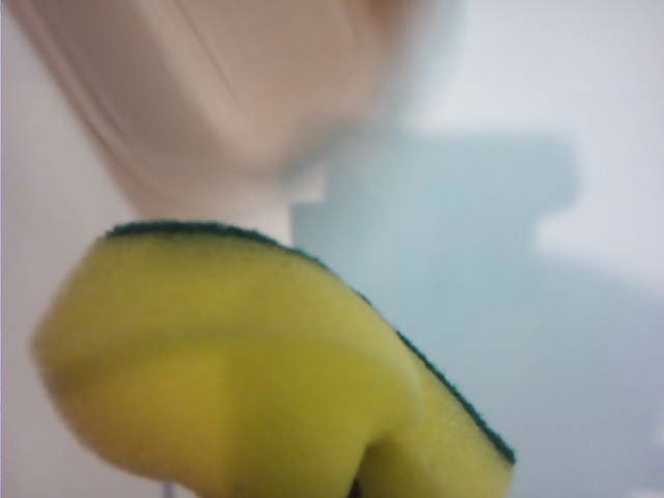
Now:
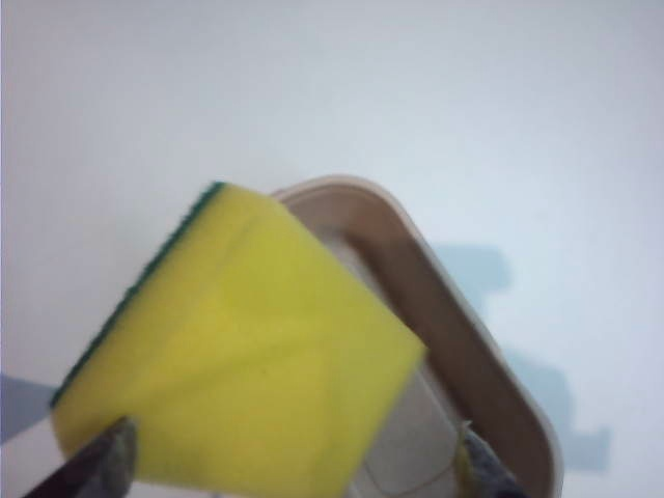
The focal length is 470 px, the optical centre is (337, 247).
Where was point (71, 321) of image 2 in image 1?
out of view
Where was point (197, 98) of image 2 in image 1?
out of view
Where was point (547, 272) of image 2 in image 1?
out of view
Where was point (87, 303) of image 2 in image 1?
out of view
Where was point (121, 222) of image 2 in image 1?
out of view
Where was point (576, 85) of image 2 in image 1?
out of view
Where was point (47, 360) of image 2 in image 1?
out of view
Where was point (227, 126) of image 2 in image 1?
out of view
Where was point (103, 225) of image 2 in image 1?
out of view
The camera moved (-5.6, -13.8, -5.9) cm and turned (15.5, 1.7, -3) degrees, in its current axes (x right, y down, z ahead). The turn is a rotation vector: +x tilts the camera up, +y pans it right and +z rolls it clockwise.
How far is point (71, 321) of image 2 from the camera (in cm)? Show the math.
Match in image 1: out of view, so can't triangulate
Depth ~ 29.6 cm
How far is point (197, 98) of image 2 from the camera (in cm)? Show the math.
Match in image 1: out of view, so can't triangulate
Depth ~ 32.9 cm
